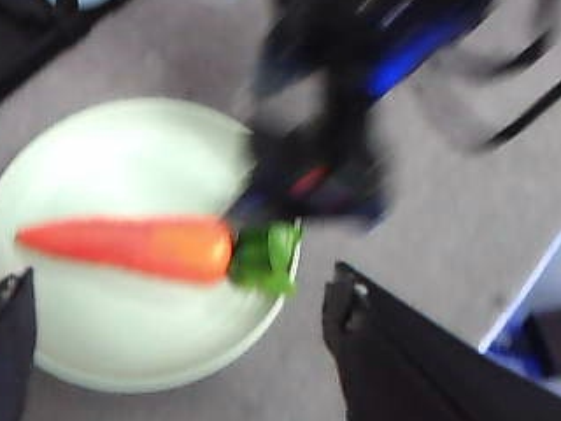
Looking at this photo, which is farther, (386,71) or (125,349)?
(125,349)

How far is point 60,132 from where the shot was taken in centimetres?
53.1

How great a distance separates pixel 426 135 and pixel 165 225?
0.201 meters

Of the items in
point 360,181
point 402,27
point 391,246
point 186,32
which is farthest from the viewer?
point 186,32

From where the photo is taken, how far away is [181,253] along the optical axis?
48.4 centimetres

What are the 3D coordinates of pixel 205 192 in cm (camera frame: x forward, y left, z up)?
(53.6, 5.0, 1.2)

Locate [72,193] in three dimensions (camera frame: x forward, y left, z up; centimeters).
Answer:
(52.9, 14.0, 1.1)

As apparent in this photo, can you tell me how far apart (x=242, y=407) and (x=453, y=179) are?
0.689 ft

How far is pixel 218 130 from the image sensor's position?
54.6 cm

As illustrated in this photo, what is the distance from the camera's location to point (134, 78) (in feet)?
1.931

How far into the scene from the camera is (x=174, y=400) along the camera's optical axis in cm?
47.5

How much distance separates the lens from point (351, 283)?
4.92 inches

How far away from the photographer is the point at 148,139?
54.6 cm

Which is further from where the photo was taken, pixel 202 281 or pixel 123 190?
pixel 123 190

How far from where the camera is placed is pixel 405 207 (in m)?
0.545

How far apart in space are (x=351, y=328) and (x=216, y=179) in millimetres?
423

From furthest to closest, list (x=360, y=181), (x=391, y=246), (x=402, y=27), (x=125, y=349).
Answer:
(x=391, y=246) > (x=125, y=349) > (x=360, y=181) > (x=402, y=27)

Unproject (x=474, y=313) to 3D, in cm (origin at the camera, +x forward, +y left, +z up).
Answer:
(51.2, -11.6, -6.1)

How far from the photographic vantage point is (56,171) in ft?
1.734

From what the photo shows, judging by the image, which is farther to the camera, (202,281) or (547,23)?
(547,23)

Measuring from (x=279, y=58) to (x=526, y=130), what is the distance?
0.303 metres

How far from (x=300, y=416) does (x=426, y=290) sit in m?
0.113
